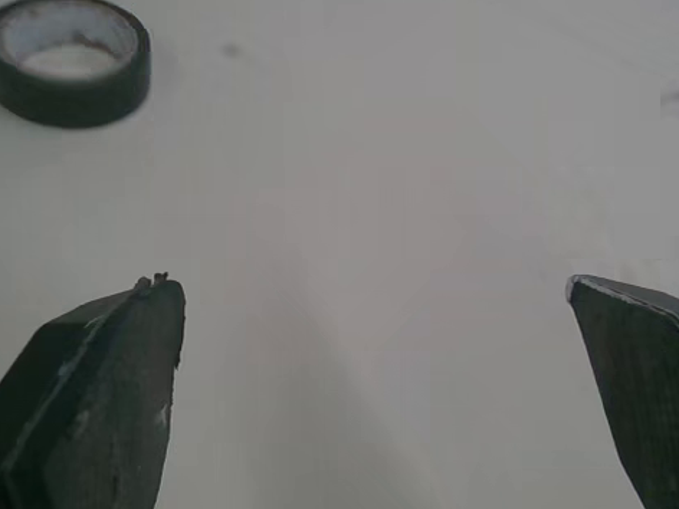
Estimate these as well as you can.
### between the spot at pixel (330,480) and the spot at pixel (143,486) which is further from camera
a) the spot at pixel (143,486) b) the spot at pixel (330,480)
b

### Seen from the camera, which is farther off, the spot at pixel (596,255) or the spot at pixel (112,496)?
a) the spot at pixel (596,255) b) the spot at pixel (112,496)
a

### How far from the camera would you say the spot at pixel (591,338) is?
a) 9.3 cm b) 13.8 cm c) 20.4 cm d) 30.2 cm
a

